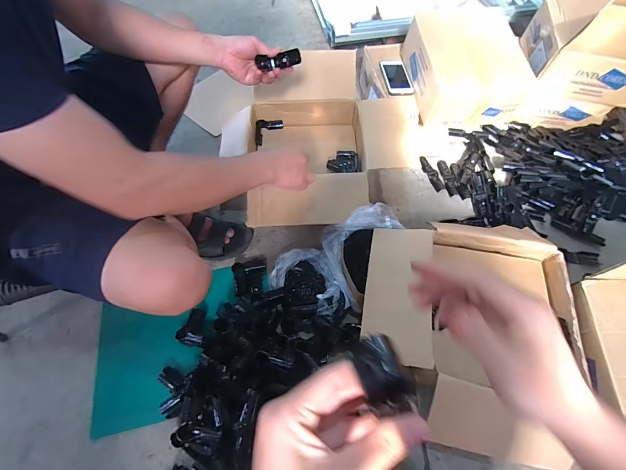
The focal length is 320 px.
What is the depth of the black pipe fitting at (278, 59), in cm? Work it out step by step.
Edge pixels: (255, 64), (301, 56)
Physical span parallel to the image plane ~ 10.5 cm
Span in the image = sqrt((301 - 255)**2 + (64 - 56)**2) = 47 px
Distance from the camera = focal length * physical span / span in the image = 320 * 10.5 / 47 = 71.5 cm
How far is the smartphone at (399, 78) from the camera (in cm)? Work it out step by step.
Edge pixels: (391, 60), (402, 95)
Physical span parallel to the image plane ~ 11.6 cm
Span in the image = sqrt((402 - 391)**2 + (95 - 60)**2) = 37 px
Distance from the camera = focal length * physical span / span in the image = 320 * 11.6 / 37 = 100.3 cm
